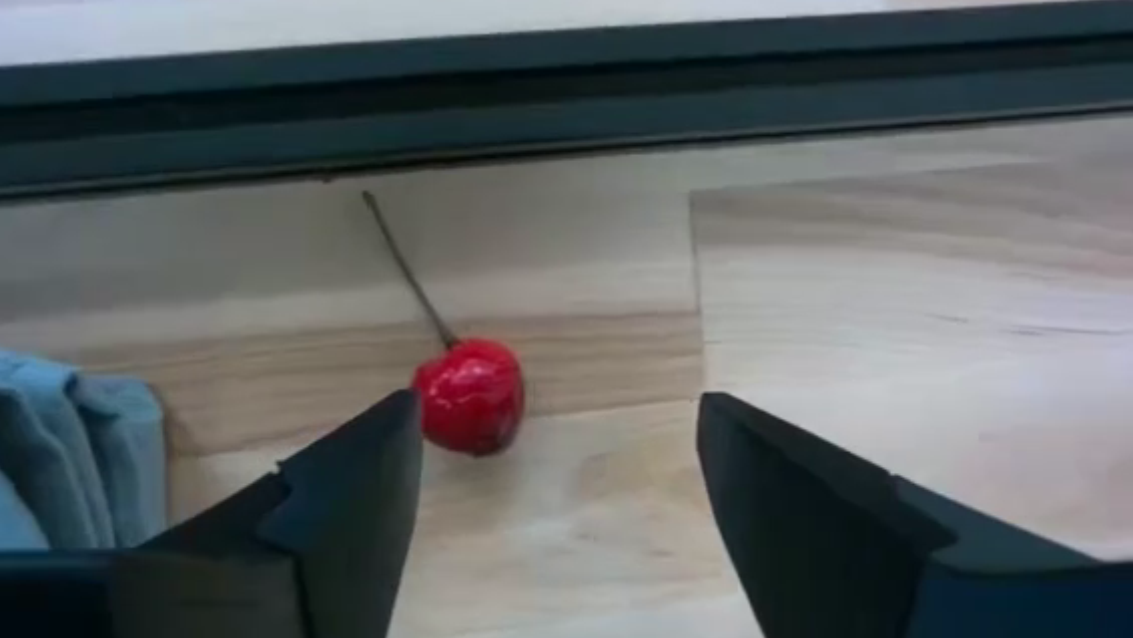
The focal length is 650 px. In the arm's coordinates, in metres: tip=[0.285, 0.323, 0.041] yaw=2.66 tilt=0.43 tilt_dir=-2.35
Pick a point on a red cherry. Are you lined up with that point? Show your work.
Red cherry: pixel (468, 398)
Going straight down, the gripper lands at: (535, 404)
Error right in the picture: about -0.016 m
Error up in the picture: about 0.002 m
Picture right, in the arm's axes = (cos(yaw), sin(yaw)) = (cos(2.66), sin(2.66)) = (-0.886, 0.463)
Picture up, in the arm's axes = (-sin(yaw), cos(yaw)) = (-0.463, -0.886)
Move = error right * picture right + error up * picture up = -0.016 * (-0.886, 0.463) + 0.002 * (-0.463, -0.886) = (0.013, -0.009) m
Target = tip + move = (0.285, 0.323) + (0.013, -0.009) = (0.298, 0.314) m
Length of the move = sqrt(0.013^2 + (-0.009)^2) = 0.016 m
Lined up (within 0.02 m)? 0.016 < 0.02, so yes
